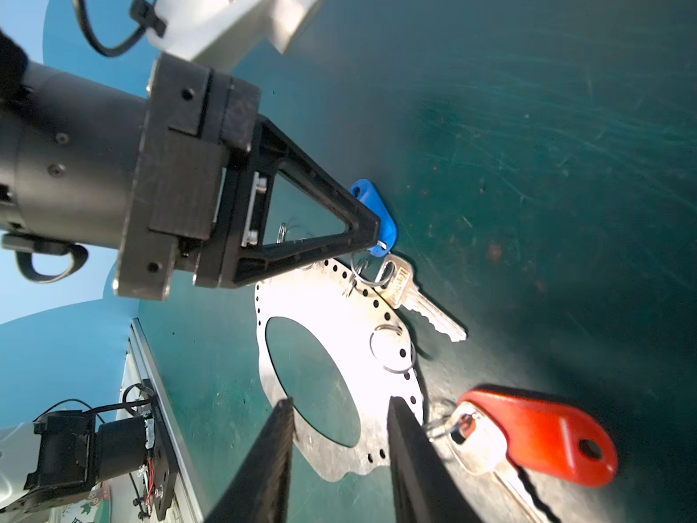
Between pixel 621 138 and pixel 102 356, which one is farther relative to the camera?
pixel 102 356

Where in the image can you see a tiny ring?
(381, 246)

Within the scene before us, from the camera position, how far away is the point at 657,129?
0.093 metres

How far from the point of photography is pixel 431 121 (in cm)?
15.0

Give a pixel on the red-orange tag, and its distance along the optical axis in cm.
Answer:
(545, 436), 11.0 cm

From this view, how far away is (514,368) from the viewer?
11.9 cm

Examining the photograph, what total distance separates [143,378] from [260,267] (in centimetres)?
55.2

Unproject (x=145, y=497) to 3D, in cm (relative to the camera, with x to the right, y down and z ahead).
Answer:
(-27.7, 29.8, 41.8)

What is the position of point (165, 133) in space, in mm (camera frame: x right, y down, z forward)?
(-51, -34, 79)

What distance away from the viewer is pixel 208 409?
1.047ft

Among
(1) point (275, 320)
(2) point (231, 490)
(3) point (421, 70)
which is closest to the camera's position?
(2) point (231, 490)

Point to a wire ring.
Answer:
[392, 350]

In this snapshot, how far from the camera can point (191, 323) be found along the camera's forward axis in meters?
0.381

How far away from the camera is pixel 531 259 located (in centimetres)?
11.6

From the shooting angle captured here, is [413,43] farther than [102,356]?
No

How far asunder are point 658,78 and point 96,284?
798 millimetres

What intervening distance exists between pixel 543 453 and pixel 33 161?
0.186 metres

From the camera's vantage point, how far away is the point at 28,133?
82 mm

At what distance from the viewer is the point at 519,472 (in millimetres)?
116

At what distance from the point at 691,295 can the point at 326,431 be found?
17.2 centimetres

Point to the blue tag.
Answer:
[378, 207]
